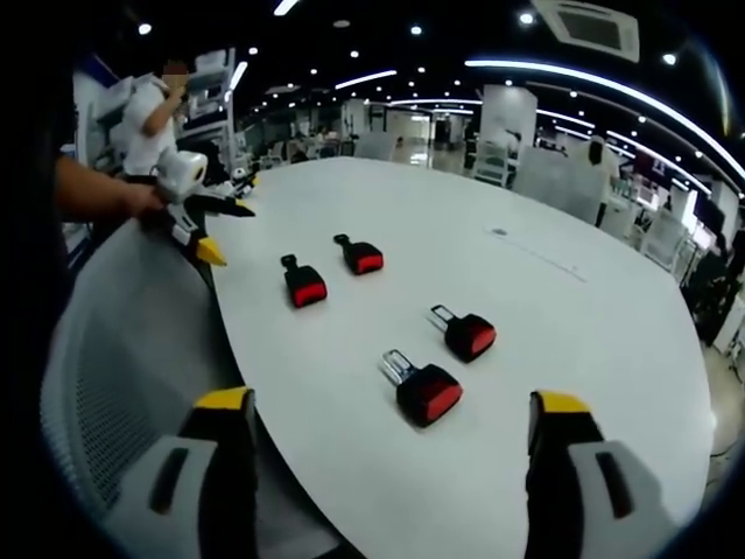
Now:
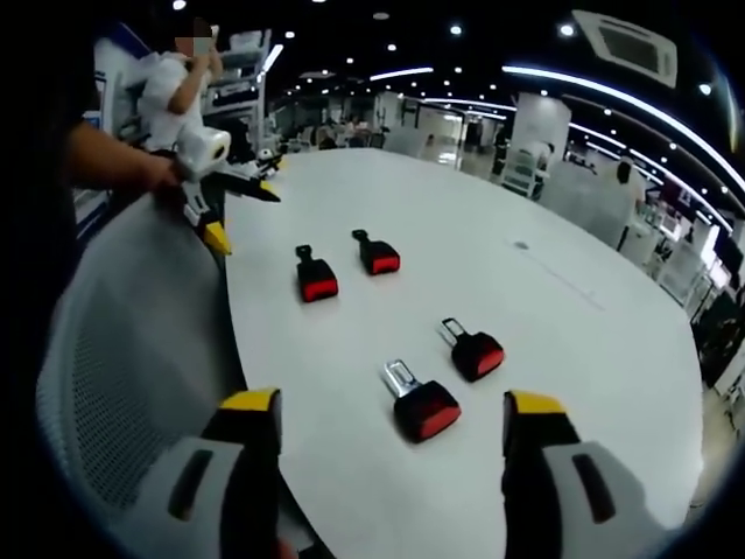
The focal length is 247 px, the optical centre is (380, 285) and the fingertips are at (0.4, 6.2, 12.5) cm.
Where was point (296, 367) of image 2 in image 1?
[294, 370]
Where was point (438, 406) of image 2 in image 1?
[440, 388]
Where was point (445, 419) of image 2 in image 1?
[449, 400]
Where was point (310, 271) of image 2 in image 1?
[298, 278]
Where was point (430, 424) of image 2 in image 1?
[434, 406]
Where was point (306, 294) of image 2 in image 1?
[296, 300]
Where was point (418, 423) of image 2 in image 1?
[422, 407]
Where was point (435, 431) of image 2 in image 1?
[440, 412]
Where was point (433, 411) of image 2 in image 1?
[435, 394]
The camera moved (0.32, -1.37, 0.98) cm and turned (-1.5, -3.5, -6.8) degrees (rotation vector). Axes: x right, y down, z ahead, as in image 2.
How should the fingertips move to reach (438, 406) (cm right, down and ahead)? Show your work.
In image 1: (440, 388)
Lens distortion: too large to triangulate
Estimated depth ~ 18.9 cm
Right of the camera ~ 5.0 cm
Down from the camera ~ 10.4 cm
Offset = (right, down, depth) - fingertips = (5.0, 10.4, 18.9) - (0.4, 6.2, 12.5) = (4.6, 4.2, 6.4) cm
Between the fingers? no
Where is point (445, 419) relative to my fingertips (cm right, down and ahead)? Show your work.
In image 1: (449, 400)
Lens distortion: too large to triangulate
Estimated depth ~ 18.7 cm
Right of the camera ~ 5.7 cm
Down from the camera ~ 11.7 cm
Offset = (right, down, depth) - fingertips = (5.7, 11.7, 18.7) - (0.4, 6.2, 12.5) = (5.3, 5.5, 6.2) cm
Between the fingers? no
